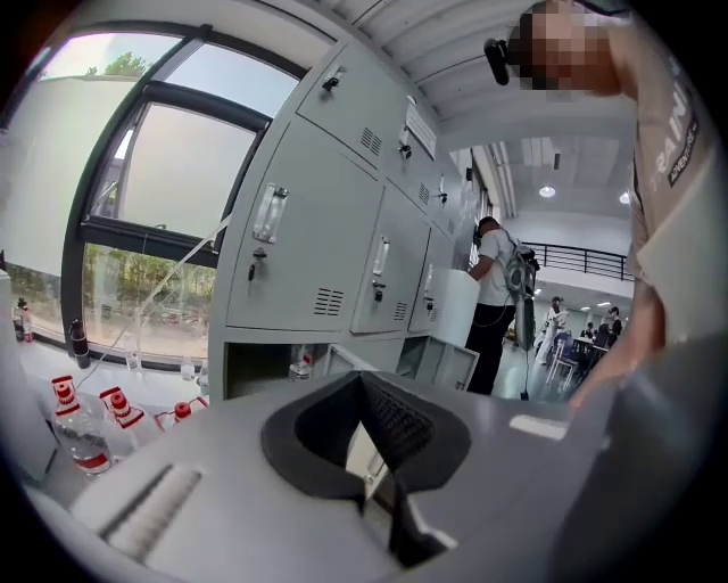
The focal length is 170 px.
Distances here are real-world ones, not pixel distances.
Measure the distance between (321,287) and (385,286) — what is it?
17.0 cm

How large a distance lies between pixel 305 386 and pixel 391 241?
0.47 m

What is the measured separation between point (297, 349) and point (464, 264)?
1.16m

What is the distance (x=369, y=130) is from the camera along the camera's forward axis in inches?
14.59

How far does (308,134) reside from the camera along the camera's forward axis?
281mm

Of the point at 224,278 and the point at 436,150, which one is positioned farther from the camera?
the point at 436,150

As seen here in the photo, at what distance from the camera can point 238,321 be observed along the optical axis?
0.27m

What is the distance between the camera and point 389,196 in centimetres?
45.9

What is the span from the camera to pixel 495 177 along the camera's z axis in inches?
154.04

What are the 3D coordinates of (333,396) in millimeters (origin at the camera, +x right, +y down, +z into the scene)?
(-13, 53, 76)

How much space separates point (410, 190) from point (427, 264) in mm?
286

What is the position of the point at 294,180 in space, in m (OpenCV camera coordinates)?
(-0.129, -0.211, 0.288)

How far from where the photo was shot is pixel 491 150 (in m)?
3.19

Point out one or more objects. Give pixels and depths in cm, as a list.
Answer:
- lockers (319, 228): 34.3 cm

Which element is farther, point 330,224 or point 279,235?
point 330,224

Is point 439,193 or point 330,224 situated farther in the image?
point 439,193

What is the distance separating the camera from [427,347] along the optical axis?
0.81 meters

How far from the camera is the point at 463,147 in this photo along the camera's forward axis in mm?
1304
